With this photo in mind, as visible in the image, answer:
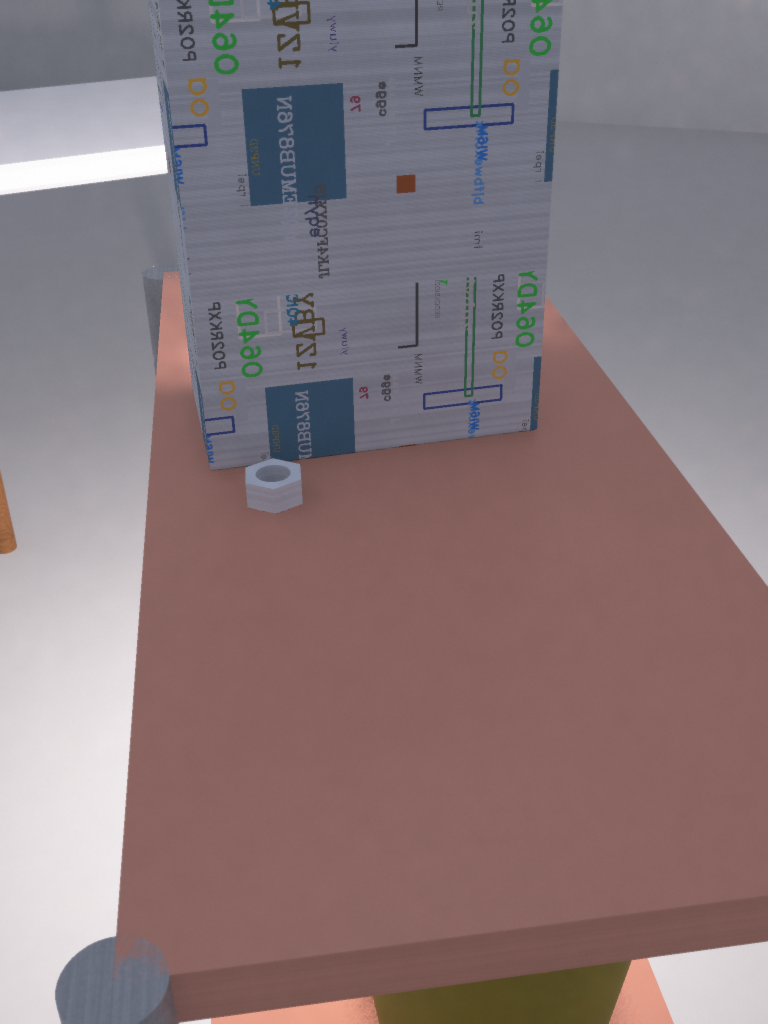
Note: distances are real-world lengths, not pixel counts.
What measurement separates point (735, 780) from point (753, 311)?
1.93 meters

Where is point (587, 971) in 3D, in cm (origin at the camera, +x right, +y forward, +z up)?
(5.3, 29.0, -11.9)

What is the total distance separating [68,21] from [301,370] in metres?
3.89

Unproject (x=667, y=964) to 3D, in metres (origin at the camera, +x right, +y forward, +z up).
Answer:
(0.218, 0.865, -0.349)

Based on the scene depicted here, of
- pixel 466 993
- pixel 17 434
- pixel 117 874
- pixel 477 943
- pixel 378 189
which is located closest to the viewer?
pixel 477 943

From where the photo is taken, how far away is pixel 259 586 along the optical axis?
0.29 meters

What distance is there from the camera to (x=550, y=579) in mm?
293

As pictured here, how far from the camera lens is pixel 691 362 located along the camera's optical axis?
183.4 centimetres

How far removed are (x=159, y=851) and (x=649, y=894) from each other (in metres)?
0.09

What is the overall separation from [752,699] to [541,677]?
0.154 ft

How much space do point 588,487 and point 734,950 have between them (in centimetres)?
67.8

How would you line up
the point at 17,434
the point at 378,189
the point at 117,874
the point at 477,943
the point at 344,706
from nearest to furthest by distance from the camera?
the point at 477,943
the point at 344,706
the point at 378,189
the point at 117,874
the point at 17,434

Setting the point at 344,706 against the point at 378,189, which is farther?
the point at 378,189

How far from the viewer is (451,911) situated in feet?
0.67

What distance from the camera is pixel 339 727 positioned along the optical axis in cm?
24.6

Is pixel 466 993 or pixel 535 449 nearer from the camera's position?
pixel 466 993

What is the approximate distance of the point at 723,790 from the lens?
8.98 inches

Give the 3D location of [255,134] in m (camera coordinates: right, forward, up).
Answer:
(-0.034, 0.298, 0.100)

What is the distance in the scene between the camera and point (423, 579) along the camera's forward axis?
0.965 ft

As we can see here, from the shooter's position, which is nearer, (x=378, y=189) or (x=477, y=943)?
(x=477, y=943)

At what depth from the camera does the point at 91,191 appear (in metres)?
2.78

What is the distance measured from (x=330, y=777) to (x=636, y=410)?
151.9 cm

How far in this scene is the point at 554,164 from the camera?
2.93m
